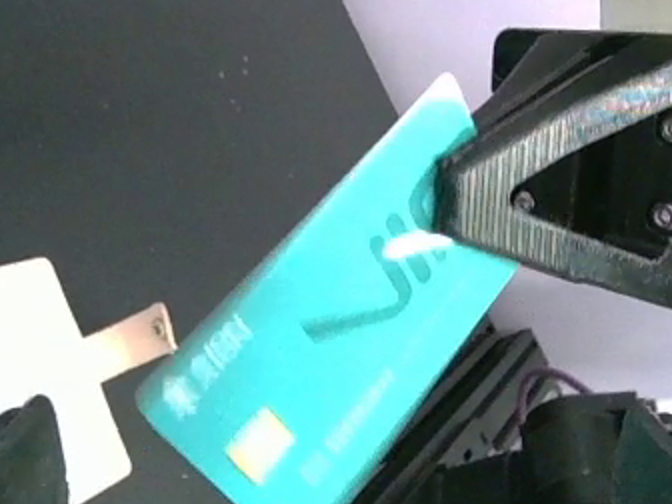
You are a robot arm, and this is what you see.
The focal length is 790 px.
Out of the spot at (135, 427) and the spot at (337, 129), the one further from the camera is the spot at (337, 129).
Along the camera's viewing axis, the spot at (621, 339) is 78.6 cm out.
The spot at (245, 271) sits deeper in the scene than the spot at (67, 241), by 10.0 cm.
The z-distance from the camera to the spot at (81, 13) is 43.9 cm.
The spot at (565, 81) lies at roughly 17.9 cm from the camera.
The segment joining the spot at (135, 427) and the spot at (621, 339) has a length of 56.1 cm.
